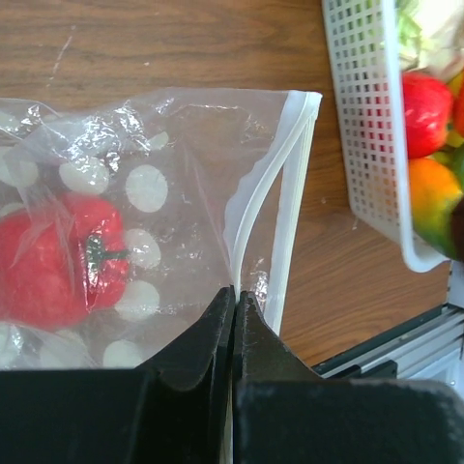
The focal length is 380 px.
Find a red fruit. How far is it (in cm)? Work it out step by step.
Location: (427, 97)
Edges: (426, 75), (430, 154)
Size in the image = √((430 - 426)² + (154 - 75)²) = 79 px
Actual size ≈ 6.9 cm
Distance = focal length · actual size / size in the image = 380 · 6.9 / 79 = 33.2 cm
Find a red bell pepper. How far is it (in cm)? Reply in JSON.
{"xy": [49, 265], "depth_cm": 23.4}
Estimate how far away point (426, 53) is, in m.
0.334
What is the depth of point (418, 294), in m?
0.564
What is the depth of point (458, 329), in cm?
65.4
